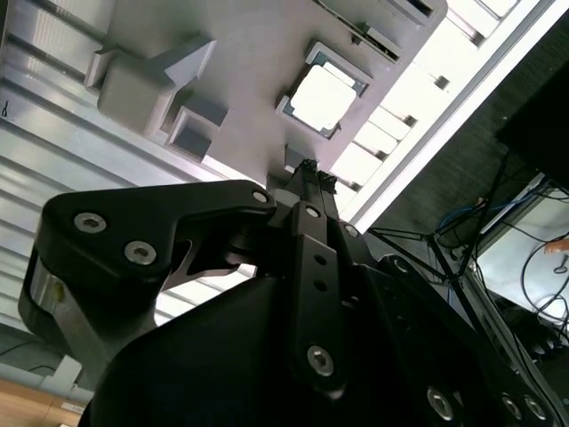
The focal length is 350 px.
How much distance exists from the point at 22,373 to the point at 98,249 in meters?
1.01

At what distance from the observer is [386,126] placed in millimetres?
320

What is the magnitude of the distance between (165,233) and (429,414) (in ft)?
0.21

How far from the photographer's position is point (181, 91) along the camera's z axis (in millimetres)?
299

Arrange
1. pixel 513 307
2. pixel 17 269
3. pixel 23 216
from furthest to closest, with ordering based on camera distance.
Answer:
pixel 513 307 > pixel 17 269 > pixel 23 216

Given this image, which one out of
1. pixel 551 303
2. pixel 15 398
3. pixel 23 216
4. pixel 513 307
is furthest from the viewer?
pixel 513 307

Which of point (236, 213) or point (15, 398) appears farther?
point (15, 398)

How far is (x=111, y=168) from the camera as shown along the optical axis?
1.135 feet

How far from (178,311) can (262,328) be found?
1.356ft

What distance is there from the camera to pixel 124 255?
0.07 m

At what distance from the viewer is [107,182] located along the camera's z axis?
0.35 metres

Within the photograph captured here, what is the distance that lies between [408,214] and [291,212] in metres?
1.33

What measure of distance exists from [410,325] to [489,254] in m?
1.41

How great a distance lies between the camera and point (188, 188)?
0.332ft

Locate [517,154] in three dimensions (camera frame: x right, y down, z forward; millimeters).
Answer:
(729, -179, 1084)

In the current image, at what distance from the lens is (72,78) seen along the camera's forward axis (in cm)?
30.1

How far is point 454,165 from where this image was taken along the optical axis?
1.24 meters

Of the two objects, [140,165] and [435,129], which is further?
[140,165]

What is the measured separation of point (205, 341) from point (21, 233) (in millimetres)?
427

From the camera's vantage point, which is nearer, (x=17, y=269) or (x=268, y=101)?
(x=268, y=101)

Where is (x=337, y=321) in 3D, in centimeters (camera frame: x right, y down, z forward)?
(1.2, 2.3, 7.6)

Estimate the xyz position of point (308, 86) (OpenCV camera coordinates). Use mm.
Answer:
(20, -99, 280)

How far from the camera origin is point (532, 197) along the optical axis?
45.12 inches
